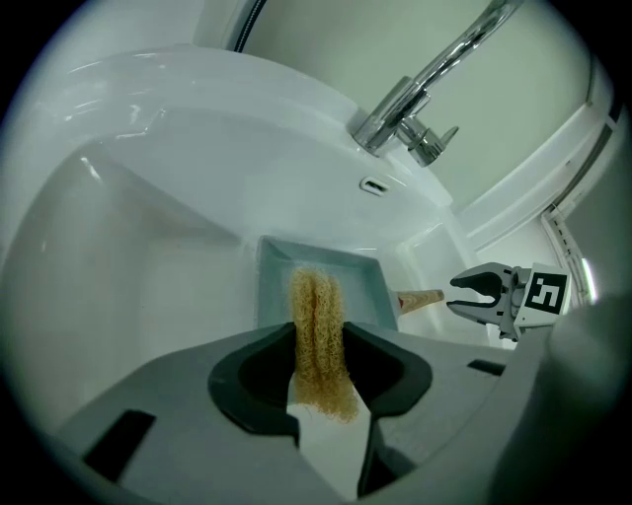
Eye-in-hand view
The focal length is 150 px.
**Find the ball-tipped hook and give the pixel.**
not visible

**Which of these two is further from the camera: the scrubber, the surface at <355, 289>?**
surface at <355, 289>

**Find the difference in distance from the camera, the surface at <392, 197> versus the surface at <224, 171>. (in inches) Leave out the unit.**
3.9

